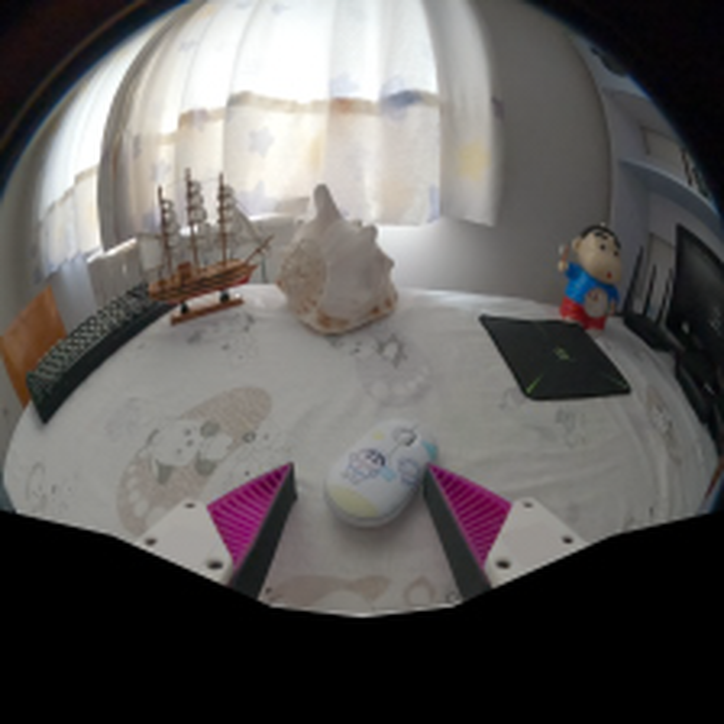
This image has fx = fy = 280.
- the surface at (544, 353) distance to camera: 0.357 meters
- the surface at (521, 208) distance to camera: 0.599 meters
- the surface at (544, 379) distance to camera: 0.309 meters
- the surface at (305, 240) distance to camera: 0.365 meters
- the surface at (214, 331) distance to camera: 0.367 meters
